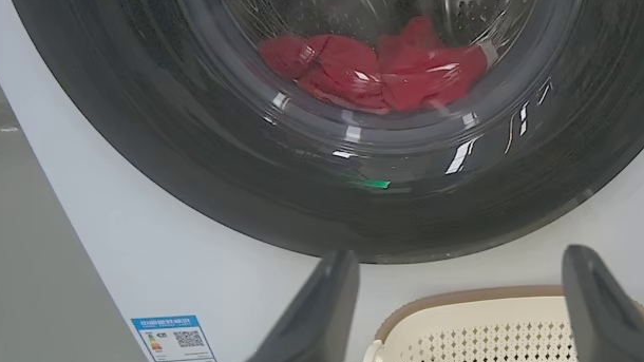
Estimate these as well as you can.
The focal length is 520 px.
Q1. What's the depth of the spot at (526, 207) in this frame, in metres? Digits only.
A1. 0.412

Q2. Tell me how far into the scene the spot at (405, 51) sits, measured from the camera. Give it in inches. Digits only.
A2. 19.6

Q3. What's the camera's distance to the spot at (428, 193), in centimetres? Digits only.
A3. 43.0

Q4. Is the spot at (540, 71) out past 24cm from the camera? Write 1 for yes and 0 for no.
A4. 1

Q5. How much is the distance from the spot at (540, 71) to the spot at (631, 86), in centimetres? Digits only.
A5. 8.0

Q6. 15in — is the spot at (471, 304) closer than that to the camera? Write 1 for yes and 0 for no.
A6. 0

